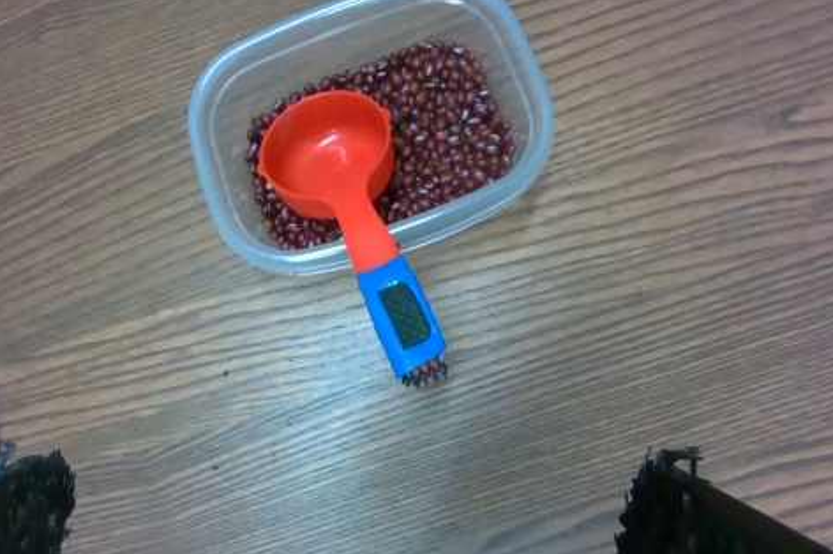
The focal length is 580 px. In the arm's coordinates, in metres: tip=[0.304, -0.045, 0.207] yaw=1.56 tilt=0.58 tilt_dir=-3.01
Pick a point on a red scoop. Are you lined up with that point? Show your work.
Red scoop: pixel (332, 157)
Going straight down, the gripper lands at: (395, 401)
Error right in the picture ≈ -0.031 m
Error up in the picture ≈ 0.127 m
Picture right, in the arm's axes = (cos(yaw), sin(yaw)) = (cos(1.56), sin(1.56)) = (0.011, 1.000)
Picture up, in the arm's axes = (-sin(yaw), cos(yaw)) = (-1.000, 0.011)
Move = error right * picture right + error up * picture up = -0.031 * (0.011, 1.000) + 0.127 * (-1.000, 0.011) = (-0.127, -0.030) m
Target = tip + move = (0.304, -0.045) + (-0.127, -0.030) = (0.177, -0.075) m
Length of the move = sqrt((-0.127)^2 + (-0.030)^2) = 0.130 m
Lined up (within 0.02 m)? 0.130 >= 0.02, so no
